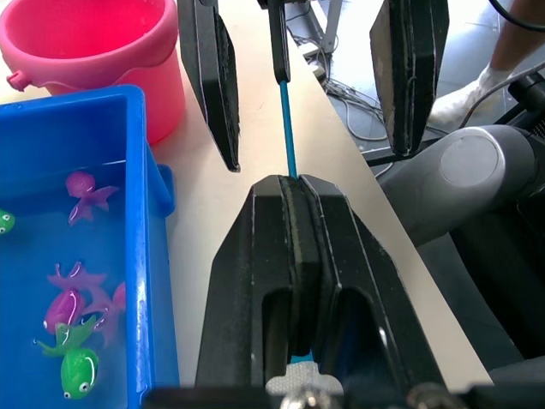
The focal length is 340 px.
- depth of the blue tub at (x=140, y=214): 16.1 cm.
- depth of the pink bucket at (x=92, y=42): 27.4 cm.
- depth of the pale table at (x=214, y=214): 25.5 cm.
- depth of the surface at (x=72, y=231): 22.5 cm.
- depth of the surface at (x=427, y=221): 40.5 cm.
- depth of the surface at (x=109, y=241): 22.3 cm.
